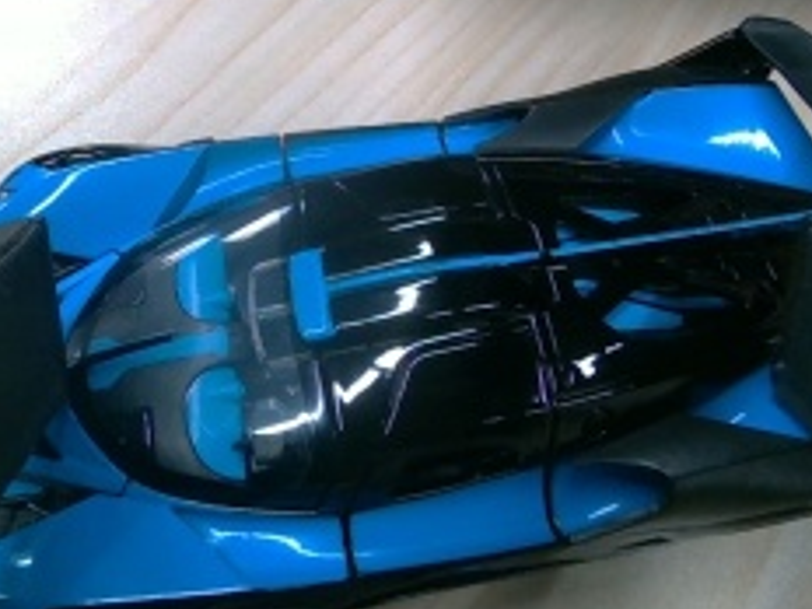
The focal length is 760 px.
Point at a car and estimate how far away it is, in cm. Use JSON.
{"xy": [421, 327], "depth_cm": 8.9}
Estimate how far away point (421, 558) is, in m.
0.086
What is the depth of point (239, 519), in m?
0.087
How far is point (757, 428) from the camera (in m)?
0.090
